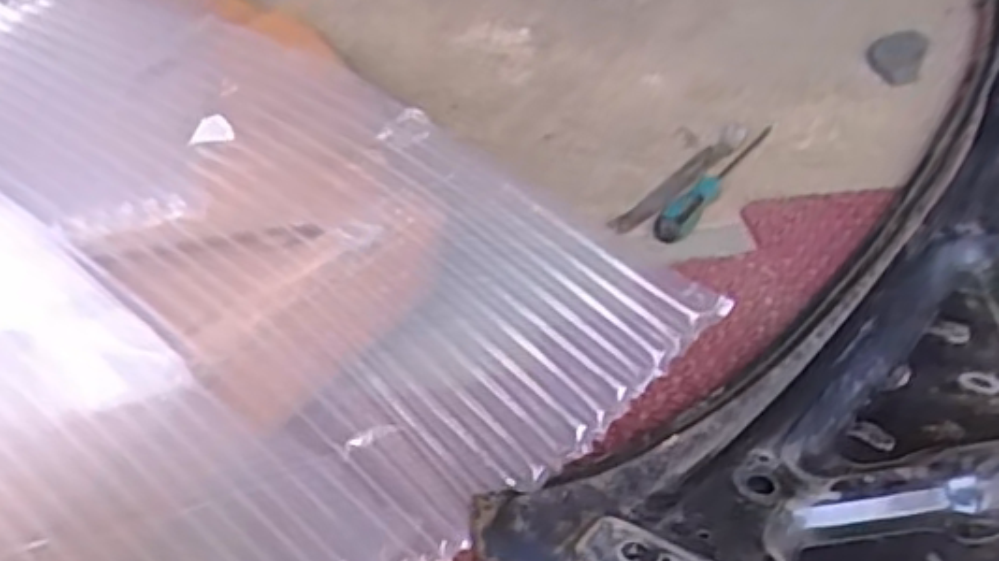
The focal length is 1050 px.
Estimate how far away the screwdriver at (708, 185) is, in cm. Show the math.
Edges: (768, 125), (676, 242)
Real span parallel to the image plane ≈ 14.7 cm
Span in the image = √((768 − 676)² + (242 − 125)²) = 149 px
Distance = focal length × real span / span in the image = 1050 × 14.7 / 149 = 103.6 cm
